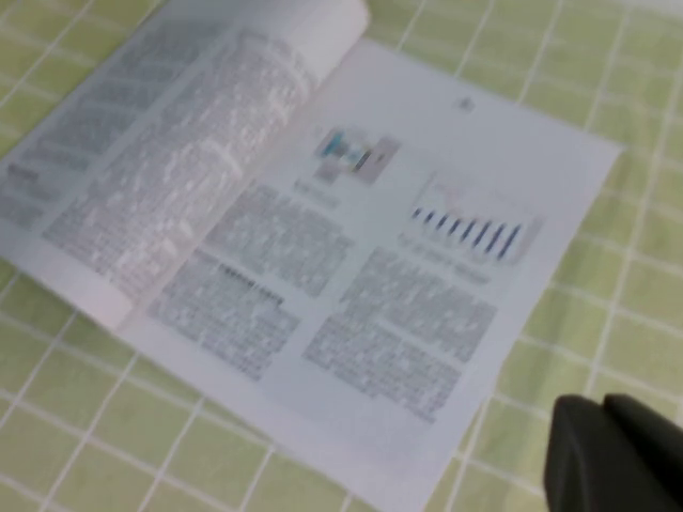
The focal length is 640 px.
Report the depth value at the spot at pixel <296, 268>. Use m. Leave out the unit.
0.405
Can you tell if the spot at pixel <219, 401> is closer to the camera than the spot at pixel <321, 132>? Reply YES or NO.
YES
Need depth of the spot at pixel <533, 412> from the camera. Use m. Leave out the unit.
0.358
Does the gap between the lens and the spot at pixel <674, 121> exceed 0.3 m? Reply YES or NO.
YES
